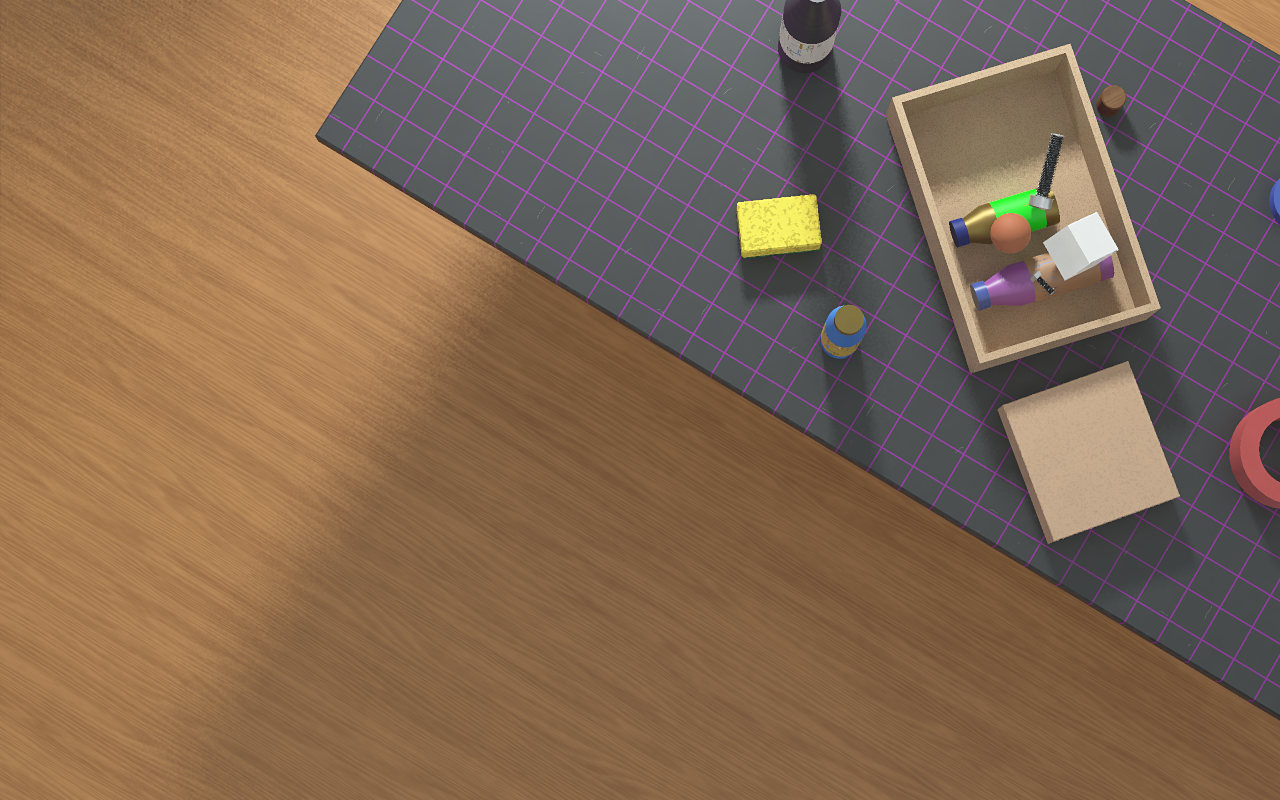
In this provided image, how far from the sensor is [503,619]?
3.12 m

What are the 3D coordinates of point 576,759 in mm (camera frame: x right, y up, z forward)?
(-84, -475, 3091)

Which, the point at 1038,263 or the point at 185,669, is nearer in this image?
the point at 1038,263

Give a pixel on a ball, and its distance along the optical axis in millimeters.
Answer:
[1010,233], 2466 millimeters

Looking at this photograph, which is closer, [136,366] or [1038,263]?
[1038,263]

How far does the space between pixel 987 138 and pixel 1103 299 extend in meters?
0.22

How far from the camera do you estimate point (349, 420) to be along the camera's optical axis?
315.2cm

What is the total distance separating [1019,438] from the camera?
247.9 centimetres

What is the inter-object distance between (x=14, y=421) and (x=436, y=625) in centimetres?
63.6

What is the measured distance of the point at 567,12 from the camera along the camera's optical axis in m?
2.59

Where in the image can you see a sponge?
[778,226]

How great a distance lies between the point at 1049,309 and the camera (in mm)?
2536

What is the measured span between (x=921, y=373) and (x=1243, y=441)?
0.35 m

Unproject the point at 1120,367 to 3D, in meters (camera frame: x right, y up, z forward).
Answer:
(0.511, 0.035, 2.488)

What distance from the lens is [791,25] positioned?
243.7 cm

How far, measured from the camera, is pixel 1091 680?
3097 mm

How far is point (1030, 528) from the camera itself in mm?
2508

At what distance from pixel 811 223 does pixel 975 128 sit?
0.22 metres
